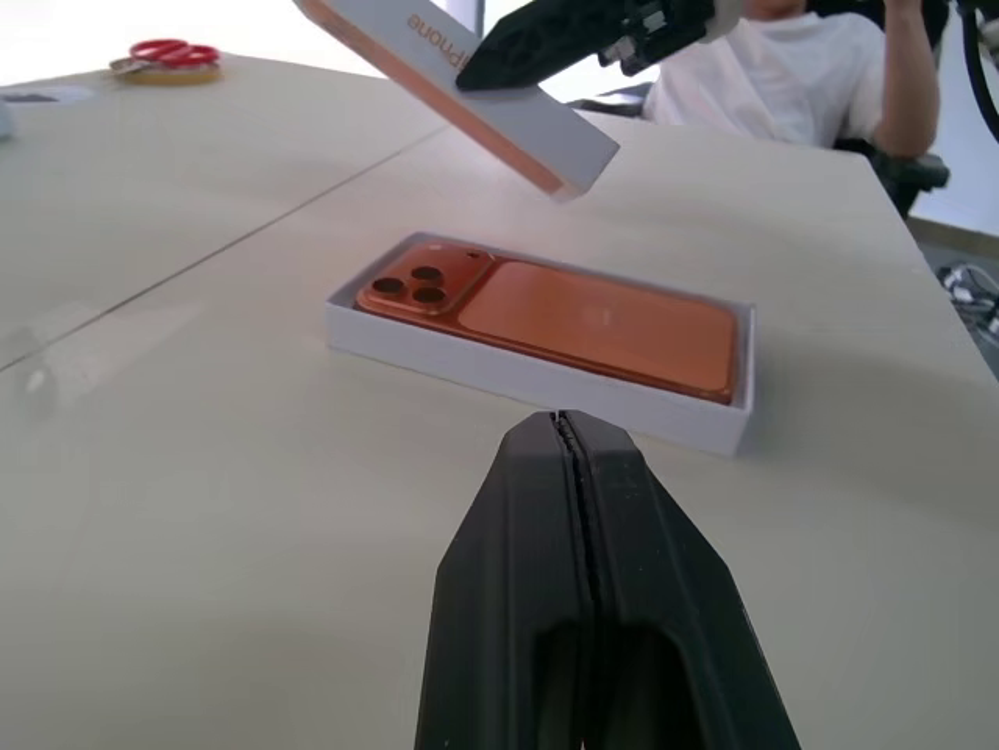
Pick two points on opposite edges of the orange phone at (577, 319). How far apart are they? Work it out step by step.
Real span ≈ 16.0 cm
Edges: (379, 271), (735, 358)
Apparent span = √((735 − 379)² + (358 − 271)²) = 366 px
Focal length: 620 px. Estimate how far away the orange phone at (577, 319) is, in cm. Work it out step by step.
Distance from the camera = focal length × real span / apparent span = 620 × 16.0 / 366 = 27.1 cm
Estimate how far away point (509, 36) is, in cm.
23.9
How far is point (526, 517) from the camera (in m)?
0.07
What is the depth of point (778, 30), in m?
0.91
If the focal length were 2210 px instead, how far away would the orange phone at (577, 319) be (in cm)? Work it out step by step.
Distance from the camera = focal length × real span / apparent span = 2210 × 16.0 / 366 = 96.6 cm
